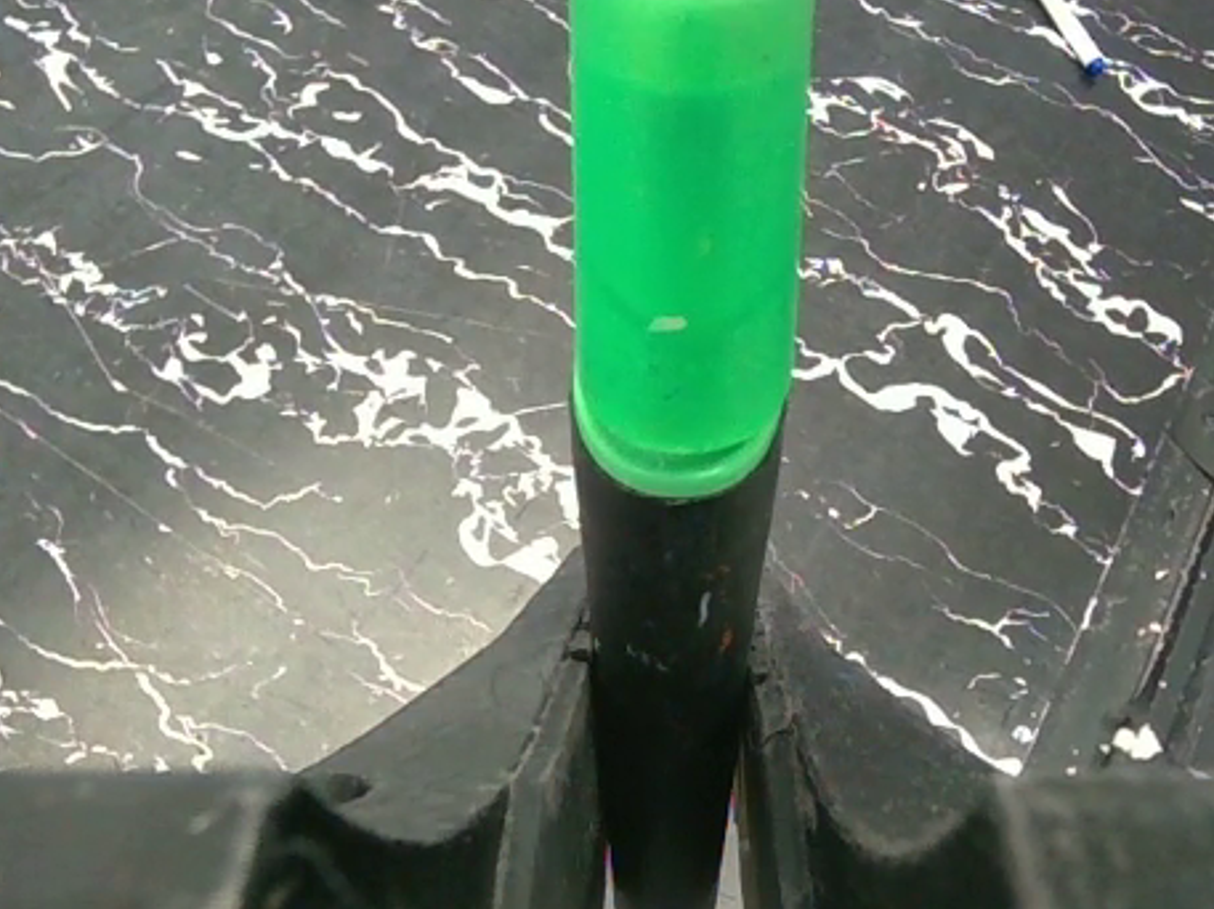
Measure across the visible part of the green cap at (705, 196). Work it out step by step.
Actual size ≈ 1.4 cm
Edges: (575, 196), (800, 196)
Size in the image = 800 - 575 = 225 px
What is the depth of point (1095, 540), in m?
0.460
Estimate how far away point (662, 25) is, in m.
0.065
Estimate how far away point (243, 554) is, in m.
0.398
